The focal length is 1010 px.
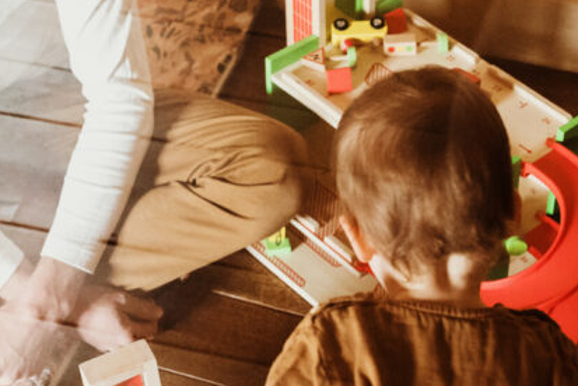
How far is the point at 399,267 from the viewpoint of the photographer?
0.79 meters

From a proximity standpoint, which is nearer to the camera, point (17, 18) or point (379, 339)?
point (379, 339)

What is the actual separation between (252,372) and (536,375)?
0.32m

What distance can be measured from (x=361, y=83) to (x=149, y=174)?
34cm

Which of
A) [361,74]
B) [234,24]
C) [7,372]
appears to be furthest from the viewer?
[361,74]

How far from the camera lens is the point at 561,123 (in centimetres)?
102

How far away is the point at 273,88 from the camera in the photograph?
1120 millimetres

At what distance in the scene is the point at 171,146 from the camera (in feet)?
3.69

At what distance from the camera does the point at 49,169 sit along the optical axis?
41.5 inches

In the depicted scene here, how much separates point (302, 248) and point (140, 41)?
1.18 feet

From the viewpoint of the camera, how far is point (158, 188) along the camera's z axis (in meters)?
1.15

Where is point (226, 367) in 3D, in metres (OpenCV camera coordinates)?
(-0.07, 0.19, 1.07)

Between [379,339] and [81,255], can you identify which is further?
[81,255]

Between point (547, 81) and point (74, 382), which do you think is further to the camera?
point (74, 382)

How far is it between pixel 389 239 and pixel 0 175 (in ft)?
1.55

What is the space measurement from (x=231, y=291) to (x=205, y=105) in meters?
0.23

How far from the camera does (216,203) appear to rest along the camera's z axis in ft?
4.02

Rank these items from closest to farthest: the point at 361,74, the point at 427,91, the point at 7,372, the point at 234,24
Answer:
the point at 427,91 < the point at 234,24 < the point at 7,372 < the point at 361,74

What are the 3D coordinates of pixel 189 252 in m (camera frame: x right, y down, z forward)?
(-0.12, 0.07, 1.20)

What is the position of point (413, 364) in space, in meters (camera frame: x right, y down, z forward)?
(0.10, 0.13, 0.78)

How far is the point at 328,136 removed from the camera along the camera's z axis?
111 cm

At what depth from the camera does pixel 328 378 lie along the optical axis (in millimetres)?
795

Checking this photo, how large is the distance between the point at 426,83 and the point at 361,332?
20cm
